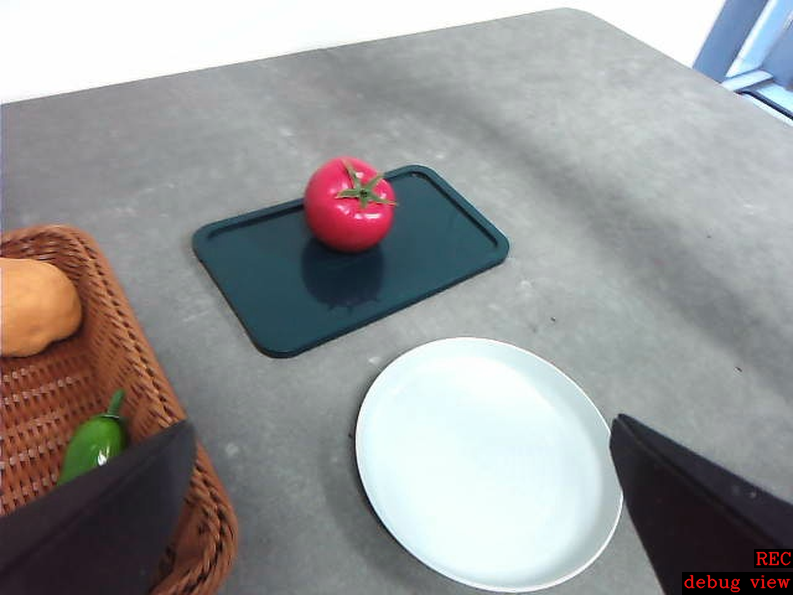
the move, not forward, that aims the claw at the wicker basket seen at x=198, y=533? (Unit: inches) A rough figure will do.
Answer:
Left 4 inches; down 6 inches.
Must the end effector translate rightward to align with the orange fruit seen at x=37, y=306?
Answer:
Nope.
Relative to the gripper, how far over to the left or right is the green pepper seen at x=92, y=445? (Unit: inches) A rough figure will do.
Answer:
Left 7 inches.
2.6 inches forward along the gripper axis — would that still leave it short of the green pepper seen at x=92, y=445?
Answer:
Yep.
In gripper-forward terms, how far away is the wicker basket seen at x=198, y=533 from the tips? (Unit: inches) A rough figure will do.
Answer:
Approximately 5 inches.
